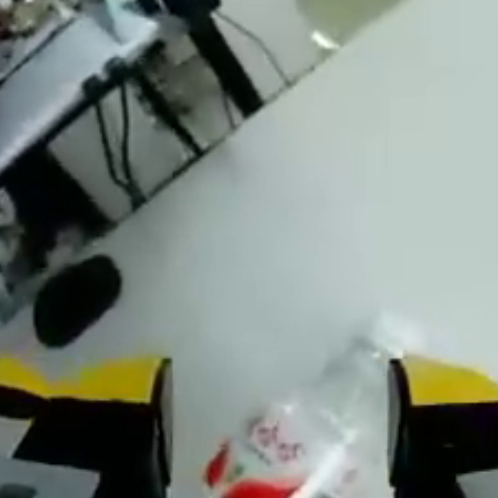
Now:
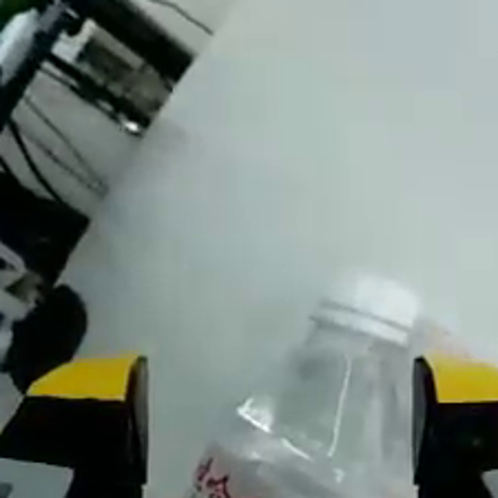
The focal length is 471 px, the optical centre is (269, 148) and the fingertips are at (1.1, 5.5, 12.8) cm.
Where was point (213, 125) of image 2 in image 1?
[274, 168]
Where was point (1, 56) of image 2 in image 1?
[126, 51]
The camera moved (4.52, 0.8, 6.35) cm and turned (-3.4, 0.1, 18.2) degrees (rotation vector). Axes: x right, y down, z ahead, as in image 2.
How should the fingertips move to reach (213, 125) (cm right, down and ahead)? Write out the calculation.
In image 1: (274, 168)
Lens distortion: small
With the camera's turn undone = (274, 168) rotated by (3.4, -0.1, -18.2) degrees = (275, 138)
Disparity in x = 275 - 213 = 62 px
Pixels from centre = 275 - 269 = 6 px
Depth = (focal length * move right - pixels from centre * move ahead) / disparity = (471 * 4.52 - 6 * 6.35) / 62 = (2128.92 - 38.1) / 62 = 2090.82 / 62 = 33.7 cm
Right of the camera = (x - centre x) * depth / focal length = (213 - 269) * 33.7 / 471 = -4.0 cm
Down from the camera = (y - centre y) * depth / focal length = (125 - 148) * 33.7 / 471 = -1.6 cm
Offset = (right, down, depth) - fingertips = (-4.0, -1.6, 33.7) - (1.1, 5.5, 12.8) = (-5.1, -7.1, 20.9) cm
Between the fingers? no
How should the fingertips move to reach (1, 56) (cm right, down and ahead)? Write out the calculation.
In image 1: (126, 51)
Lens distortion: too large to triangulate
Depth by eye ~ 27.4 cm
Right of the camera ~ -18.0 cm
Down from the camera ~ -6.2 cm
Offset = (right, down, depth) - fingertips = (-18.0, -6.2, 27.4) - (1.1, 5.5, 12.8) = (-19.1, -11.7, 14.6) cm
Between the fingers? no
